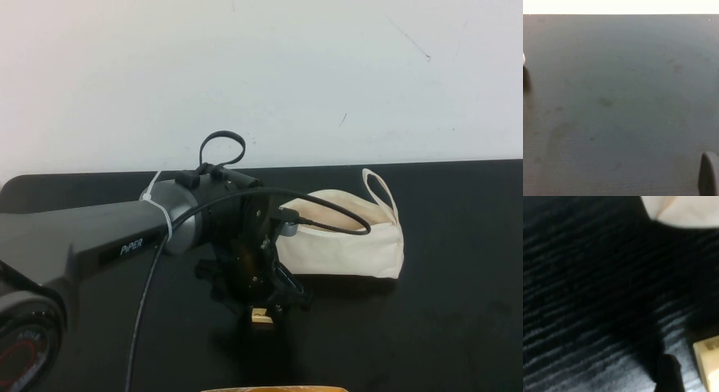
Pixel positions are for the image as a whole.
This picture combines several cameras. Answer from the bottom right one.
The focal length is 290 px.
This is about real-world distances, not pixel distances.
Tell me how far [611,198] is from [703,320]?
0.199 ft

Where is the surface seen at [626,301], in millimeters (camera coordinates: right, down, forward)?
(2, 3, 117)

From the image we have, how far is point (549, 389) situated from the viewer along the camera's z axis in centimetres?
12.2

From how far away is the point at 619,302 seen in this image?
117 millimetres

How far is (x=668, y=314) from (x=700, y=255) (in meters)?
0.027

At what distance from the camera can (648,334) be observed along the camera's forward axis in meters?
0.119

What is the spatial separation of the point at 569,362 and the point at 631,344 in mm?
27

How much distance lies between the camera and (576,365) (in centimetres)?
12.1

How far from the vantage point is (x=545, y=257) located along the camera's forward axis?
11.3 centimetres

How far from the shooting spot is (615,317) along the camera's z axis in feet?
0.386

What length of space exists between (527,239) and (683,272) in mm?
62

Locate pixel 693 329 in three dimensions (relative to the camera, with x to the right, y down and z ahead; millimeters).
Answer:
(30, 15, 119)

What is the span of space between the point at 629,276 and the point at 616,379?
1.77 inches

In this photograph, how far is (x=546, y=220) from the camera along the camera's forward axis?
0.111 m

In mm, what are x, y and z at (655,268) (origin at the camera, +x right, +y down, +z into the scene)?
(14, -10, 115)

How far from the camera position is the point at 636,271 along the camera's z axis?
0.376 feet

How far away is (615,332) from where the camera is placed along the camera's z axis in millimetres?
119
